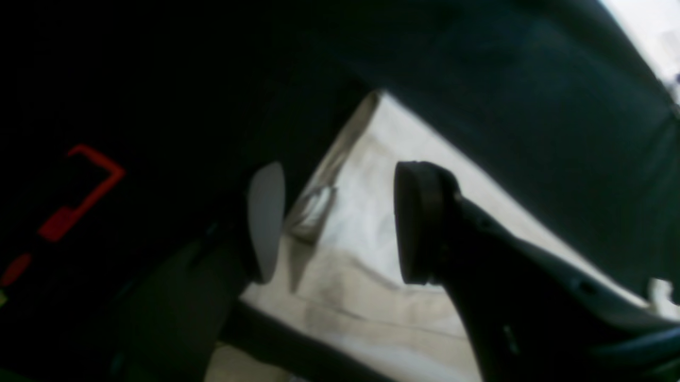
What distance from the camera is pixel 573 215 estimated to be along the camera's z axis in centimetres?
33.4

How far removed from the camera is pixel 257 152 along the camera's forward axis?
0.21 metres

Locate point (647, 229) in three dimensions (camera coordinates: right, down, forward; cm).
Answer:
(41.4, 5.0, 38.9)

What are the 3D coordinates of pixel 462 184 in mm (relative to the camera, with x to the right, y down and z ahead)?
(110, -9, 272)

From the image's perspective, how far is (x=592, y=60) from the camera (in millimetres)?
412

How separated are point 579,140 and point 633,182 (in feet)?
0.39

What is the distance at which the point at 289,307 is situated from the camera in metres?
0.20

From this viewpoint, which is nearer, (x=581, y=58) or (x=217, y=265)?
(x=217, y=265)

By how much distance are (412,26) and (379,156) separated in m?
0.15

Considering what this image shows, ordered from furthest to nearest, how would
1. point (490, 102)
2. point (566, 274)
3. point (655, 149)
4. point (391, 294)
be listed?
point (655, 149) → point (490, 102) → point (391, 294) → point (566, 274)

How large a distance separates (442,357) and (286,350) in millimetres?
131

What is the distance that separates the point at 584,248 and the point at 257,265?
1.277 feet

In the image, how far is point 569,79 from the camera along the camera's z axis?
1.256 feet

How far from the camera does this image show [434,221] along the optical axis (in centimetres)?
8.4

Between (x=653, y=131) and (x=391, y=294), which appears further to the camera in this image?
(x=653, y=131)

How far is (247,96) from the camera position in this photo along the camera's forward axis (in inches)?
8.53

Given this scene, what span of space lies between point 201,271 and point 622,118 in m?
0.57

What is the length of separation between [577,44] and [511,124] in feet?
0.70

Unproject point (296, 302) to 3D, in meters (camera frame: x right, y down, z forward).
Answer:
(-0.034, 0.075, 0.199)

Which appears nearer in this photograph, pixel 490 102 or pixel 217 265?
pixel 217 265

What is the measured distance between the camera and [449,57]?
305mm

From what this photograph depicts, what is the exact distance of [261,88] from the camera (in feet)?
0.73

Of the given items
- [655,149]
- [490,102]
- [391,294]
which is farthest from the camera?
[655,149]
